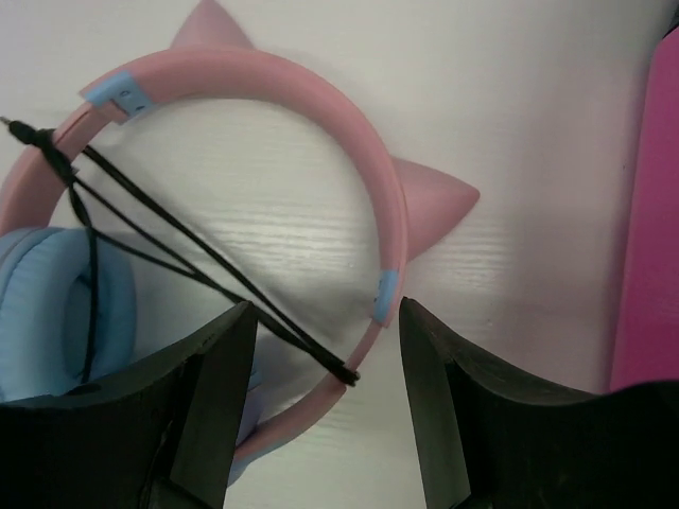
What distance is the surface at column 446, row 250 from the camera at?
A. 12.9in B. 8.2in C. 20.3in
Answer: B
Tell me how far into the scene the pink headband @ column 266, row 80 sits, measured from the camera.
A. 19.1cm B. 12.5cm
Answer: A
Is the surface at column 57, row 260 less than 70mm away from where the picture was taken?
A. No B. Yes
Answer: A
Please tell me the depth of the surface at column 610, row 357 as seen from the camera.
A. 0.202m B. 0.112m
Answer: A
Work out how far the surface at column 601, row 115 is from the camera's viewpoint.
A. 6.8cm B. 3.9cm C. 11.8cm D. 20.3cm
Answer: D
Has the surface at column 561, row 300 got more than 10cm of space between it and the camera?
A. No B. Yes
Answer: B
